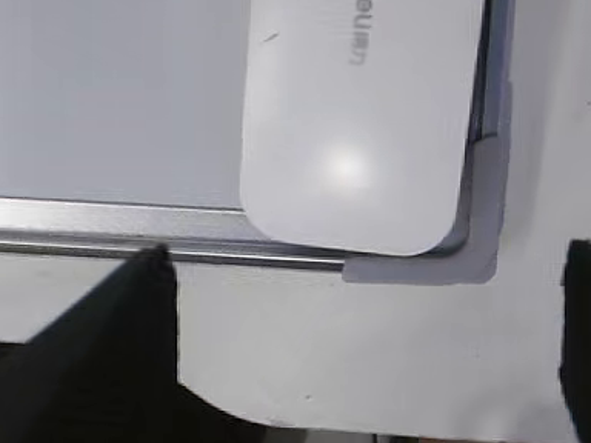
Along the viewing direction, how far away is the spot at (259, 222), in cm? A rough figure will do. Say it as you would aloud.
Twenty-two centimetres
How far is the spot at (516, 226) from where the picture was taken, in cm? A rough figure will do. Say it as you would aloud.
Twenty-four centimetres
Say the depth of the spot at (477, 6). (Unit: cm) A rough figure will do. Say it as you would aloud.
Nineteen centimetres
I'd like the distance from the camera to the spot at (285, 134). (Unit: cm) A rough figure will do. Say it as you would aloud.
Twenty-one centimetres
What is the distance between the camera and the spot at (96, 233), in cm? A rough figure will do. Say it as you would aloud.
Twenty-six centimetres
For this image, determine the depth of the spot at (99, 11). (Unit: cm) A rough figure will do. Say it as you would aloud.
Twenty-four centimetres
